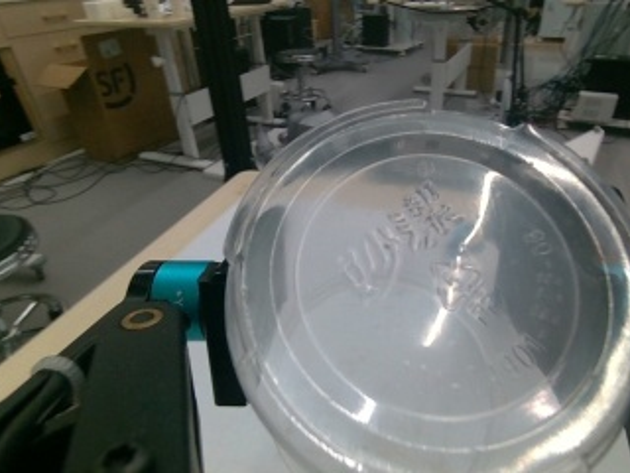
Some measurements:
i need the depth for the spot at column 14, row 30
about 2.27 metres
depth of the spot at column 577, row 26
about 2.74 metres
In this picture, how far from the camera is the spot at column 351, row 95?
about 3.33 metres
Depth of the spot at column 623, row 190 from the viewer?
about 1.96 metres
how far between the spot at column 115, row 91 and the spot at column 302, row 127
about 1.01 metres
If you measured straight from the spot at column 623, row 190 to the spot at column 111, row 213 with a ruler, what would you get?
about 2.44 metres
Checking: how far is the spot at column 115, row 91 from my camera right now?
about 2.31 metres
Estimate the camera's range to the spot at column 111, row 213.
about 2.03 metres
